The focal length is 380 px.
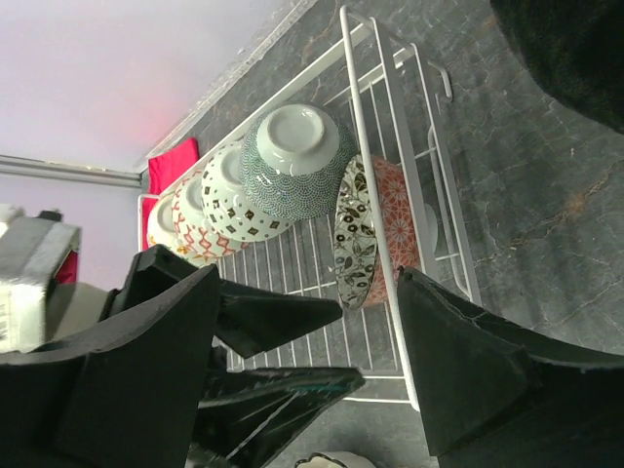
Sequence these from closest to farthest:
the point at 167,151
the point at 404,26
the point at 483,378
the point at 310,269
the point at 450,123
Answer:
the point at 483,378 < the point at 450,123 < the point at 404,26 < the point at 310,269 < the point at 167,151

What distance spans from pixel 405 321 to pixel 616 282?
19.9cm

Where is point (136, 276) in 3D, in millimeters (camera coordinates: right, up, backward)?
(-93, -22, -201)

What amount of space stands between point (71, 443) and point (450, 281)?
31.4cm

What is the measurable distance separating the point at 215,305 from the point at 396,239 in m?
0.132

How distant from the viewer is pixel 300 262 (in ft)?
1.563

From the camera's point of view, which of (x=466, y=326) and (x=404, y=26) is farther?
(x=404, y=26)

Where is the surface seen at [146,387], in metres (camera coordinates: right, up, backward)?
(-0.036, -0.033, -0.083)

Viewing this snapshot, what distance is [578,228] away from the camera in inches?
10.32

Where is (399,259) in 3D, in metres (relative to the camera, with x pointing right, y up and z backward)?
(0.055, -0.015, -0.238)

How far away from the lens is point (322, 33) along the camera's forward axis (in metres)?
0.461

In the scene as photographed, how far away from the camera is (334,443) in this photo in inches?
16.69

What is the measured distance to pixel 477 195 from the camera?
0.316 metres

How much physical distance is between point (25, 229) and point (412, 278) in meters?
0.147

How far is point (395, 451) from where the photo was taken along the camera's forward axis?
1.200 ft

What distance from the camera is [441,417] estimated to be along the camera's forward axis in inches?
3.95

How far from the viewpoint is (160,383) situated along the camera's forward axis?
9.0 cm

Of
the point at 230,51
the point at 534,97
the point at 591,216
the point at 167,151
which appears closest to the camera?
the point at 591,216

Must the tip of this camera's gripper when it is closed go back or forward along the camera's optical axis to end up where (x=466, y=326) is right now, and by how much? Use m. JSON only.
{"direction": "back", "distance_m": 0.063}

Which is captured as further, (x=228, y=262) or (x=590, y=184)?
(x=228, y=262)

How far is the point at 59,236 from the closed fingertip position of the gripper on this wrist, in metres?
0.100

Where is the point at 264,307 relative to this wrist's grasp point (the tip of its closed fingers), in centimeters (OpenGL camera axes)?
(-2.7, -2.7, -8.0)

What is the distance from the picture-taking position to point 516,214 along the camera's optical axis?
0.961 feet

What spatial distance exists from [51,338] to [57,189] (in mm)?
854

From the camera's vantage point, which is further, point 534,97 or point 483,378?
point 534,97

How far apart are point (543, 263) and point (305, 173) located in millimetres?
192

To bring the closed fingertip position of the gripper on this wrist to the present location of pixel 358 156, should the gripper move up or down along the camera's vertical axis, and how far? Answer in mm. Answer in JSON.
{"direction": "up", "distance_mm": 73}
